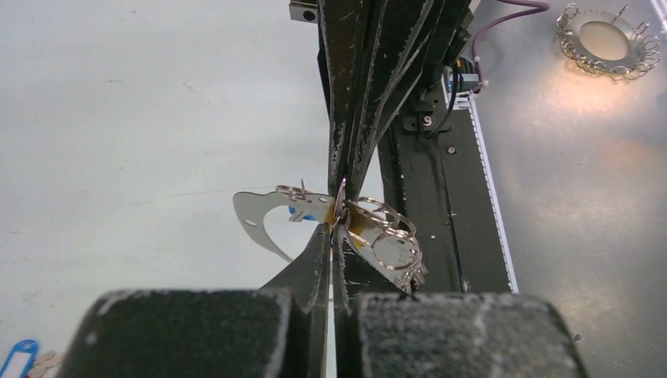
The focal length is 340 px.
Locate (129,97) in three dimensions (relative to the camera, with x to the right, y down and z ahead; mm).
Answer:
(-304, -136, 495)

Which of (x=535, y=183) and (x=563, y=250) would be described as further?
(x=535, y=183)

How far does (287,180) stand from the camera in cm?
45.9

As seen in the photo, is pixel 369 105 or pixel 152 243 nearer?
pixel 369 105

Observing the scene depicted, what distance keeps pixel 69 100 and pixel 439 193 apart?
0.546 m

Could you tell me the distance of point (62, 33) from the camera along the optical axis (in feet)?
1.745

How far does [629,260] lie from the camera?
1.428 feet

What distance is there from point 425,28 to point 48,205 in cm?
50.8

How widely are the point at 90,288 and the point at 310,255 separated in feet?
1.372

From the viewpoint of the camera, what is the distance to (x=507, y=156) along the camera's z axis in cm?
48.3

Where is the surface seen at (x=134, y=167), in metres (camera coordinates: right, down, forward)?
(-0.273, -0.030, 0.455)

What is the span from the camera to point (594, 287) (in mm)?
421

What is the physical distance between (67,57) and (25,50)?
6.5 cm

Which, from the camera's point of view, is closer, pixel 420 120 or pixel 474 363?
pixel 474 363

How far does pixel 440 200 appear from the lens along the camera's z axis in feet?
1.488

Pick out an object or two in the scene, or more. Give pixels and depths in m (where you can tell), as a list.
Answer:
- orange fleck (355,237)
- keyring (254,208)
- blue fleck (310,217)
- black base strip (429,198): 0.454 m

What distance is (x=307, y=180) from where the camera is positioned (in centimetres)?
46.0

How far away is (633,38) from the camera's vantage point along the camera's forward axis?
57.3 cm
